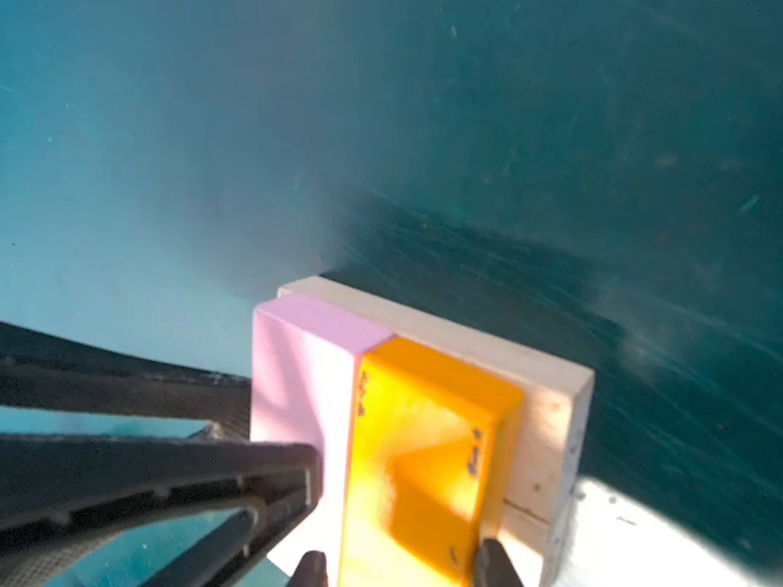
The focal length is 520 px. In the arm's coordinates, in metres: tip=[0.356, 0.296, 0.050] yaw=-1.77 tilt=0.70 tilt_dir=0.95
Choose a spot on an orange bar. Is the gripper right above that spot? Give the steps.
Orange bar: pixel (436, 426)
Going straight down, the gripper lands at: (396, 560)
Error right in the picture ~ 0.008 m
Error up in the picture ~ 0.027 m
Picture right, in the arm's axes = (cos(yaw), sin(yaw)) = (cos(-1.77), sin(-1.77)) = (-0.198, -0.980)
Picture up, in the arm's axes = (-sin(yaw), cos(yaw)) = (0.980, -0.198)
Move = error right * picture right + error up * picture up = 0.008 * (-0.198, -0.980) + 0.027 * (0.980, -0.198) = (0.025, -0.013) m
New position = tip + move = (0.356, 0.296) + (0.025, -0.013) = (0.381, 0.283) m
Distance to move = sqrt(0.025**2 + (-0.013)**2) = 0.028 m
Lined up (within 0.02 m)? 0.028 >= 0.02, so no
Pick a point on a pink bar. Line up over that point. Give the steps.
Pink bar: pixel (312, 342)
Going straight down, the gripper lands at: (396, 560)
Error right in the picture ~ -0.019 m
Error up in the picture ~ 0.036 m
Picture right, in the arm's axes = (cos(yaw), sin(yaw)) = (cos(-1.77), sin(-1.77)) = (-0.198, -0.980)
Picture up, in the arm's axes = (-sin(yaw), cos(yaw)) = (0.980, -0.198)
Move = error right * picture right + error up * picture up = -0.019 * (-0.198, -0.980) + 0.036 * (0.980, -0.198) = (0.039, 0.011) m
New position = tip + move = (0.356, 0.296) + (0.039, 0.011) = (0.395, 0.307) m
Distance to move = sqrt(0.039**2 + 0.011**2) = 0.041 m
Lined up to begin with (within 0.02 m)? 0.041 >= 0.02, so no
